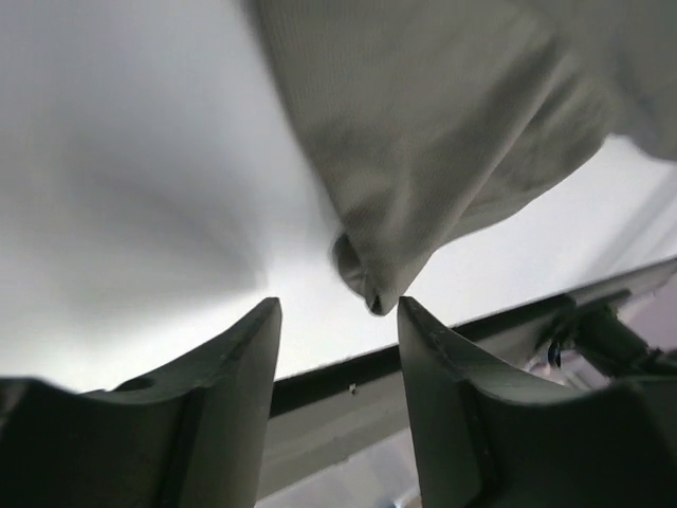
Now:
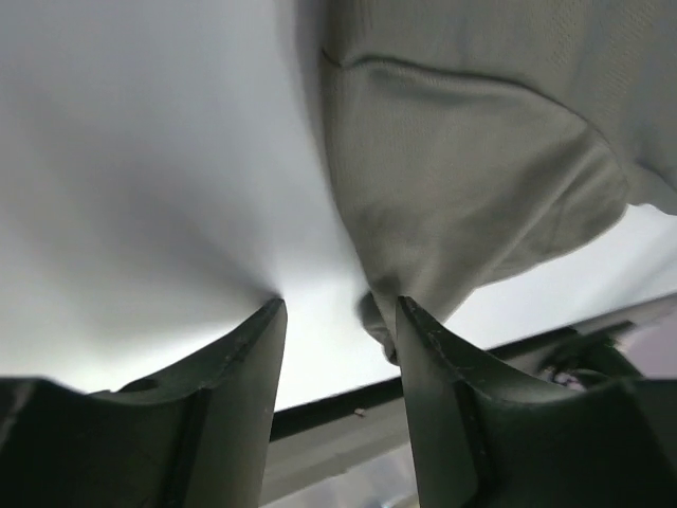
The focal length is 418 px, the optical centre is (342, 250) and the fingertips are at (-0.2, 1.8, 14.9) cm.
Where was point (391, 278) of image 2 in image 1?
[364, 209]
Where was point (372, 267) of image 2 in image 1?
[341, 196]
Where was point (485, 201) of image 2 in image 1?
[456, 121]
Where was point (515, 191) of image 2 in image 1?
[487, 109]
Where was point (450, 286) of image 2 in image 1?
[426, 220]
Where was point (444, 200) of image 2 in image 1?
[412, 120]
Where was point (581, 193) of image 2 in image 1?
[557, 116]
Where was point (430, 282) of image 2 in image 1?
[405, 216]
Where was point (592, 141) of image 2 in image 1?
[566, 51]
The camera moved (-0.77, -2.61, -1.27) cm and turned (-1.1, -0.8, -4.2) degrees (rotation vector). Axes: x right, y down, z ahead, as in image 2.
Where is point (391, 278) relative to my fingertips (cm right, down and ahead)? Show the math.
Match in image 1: (364, 209)
Lens distortion: small
With the camera's turn undone = (364, 209) rotated by (1.1, 0.8, 4.2) degrees = (373, 203)
Parallax in y = 203 - 278 = -75 px
Pixels from centre = 203 - 250 = -47 px
Depth = (focal length * move down - pixels from centre * move ahead) / parallax = (418 * (-2.61) - (-47) * (-1.27)) / (-75) = (-1090.98 - 59.69) / (-75) = -1150.67 / (-75) = 15.3 cm
Right of the camera = (x - centre x) * depth / focal length = (391 - 342) * 15.3 / 418 = 1.8 cm
Down from the camera = (y - centre y) * depth / focal length = (278 - 250) * 15.3 / 418 = 1.0 cm
Offset = (right, down, depth) - fingertips = (1.8, 1.0, 15.3) - (-0.2, 1.8, 14.9) = (2.0, -0.8, 0.4) cm
Between the fingers? maybe
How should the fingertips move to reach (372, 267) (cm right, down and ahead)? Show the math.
Match in image 1: (341, 196)
Lens distortion: small
With the camera's turn undone = (341, 196) rotated by (1.1, 0.8, 4.2) degrees = (351, 188)
Parallax in y = 188 - 267 = -79 px
Pixels from centre = 188 - 250 = -62 px
Depth = (focal length * move down - pixels from centre * move ahead) / parallax = (418 * (-2.61) - (-62) * (-1.27)) / (-79) = (-1090.98 - 78.74) / (-79) = -1169.72 / (-79) = 14.8 cm
Right of the camera = (x - centre x) * depth / focal length = (372 - 342) * 14.8 / 418 = 1.1 cm
Down from the camera = (y - centre y) * depth / focal length = (267 - 250) * 14.8 / 418 = 0.6 cm
Offset = (right, down, depth) - fingertips = (1.1, 0.6, 14.8) - (-0.2, 1.8, 14.9) = (1.3, -1.2, -0.1) cm
Between the fingers? maybe
